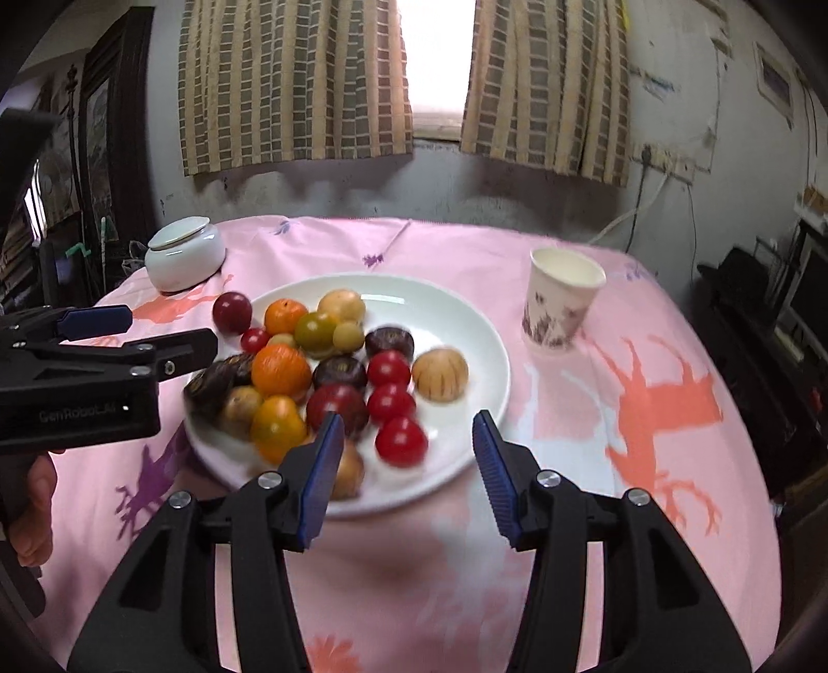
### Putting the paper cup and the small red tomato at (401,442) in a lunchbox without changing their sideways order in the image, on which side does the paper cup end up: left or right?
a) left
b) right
b

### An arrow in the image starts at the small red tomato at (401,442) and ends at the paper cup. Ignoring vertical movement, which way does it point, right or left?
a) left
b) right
b

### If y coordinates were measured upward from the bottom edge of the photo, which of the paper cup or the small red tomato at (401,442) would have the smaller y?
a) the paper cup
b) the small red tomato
b

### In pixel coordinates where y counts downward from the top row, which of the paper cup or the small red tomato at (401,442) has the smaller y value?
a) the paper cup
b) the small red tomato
a

